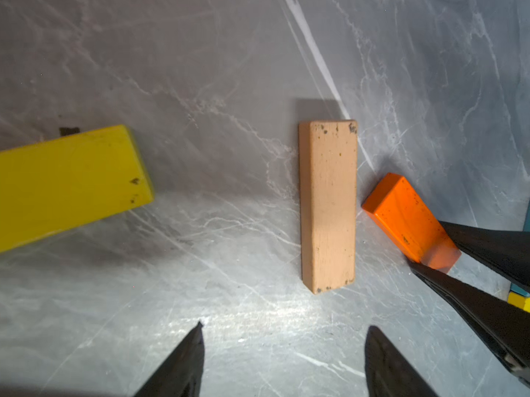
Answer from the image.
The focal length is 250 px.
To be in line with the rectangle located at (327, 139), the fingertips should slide 21mm right.
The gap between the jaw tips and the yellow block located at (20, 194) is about 105mm.
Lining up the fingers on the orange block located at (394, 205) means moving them 68mm right and 15mm up.
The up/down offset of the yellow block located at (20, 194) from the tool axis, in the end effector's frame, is 52mm up.
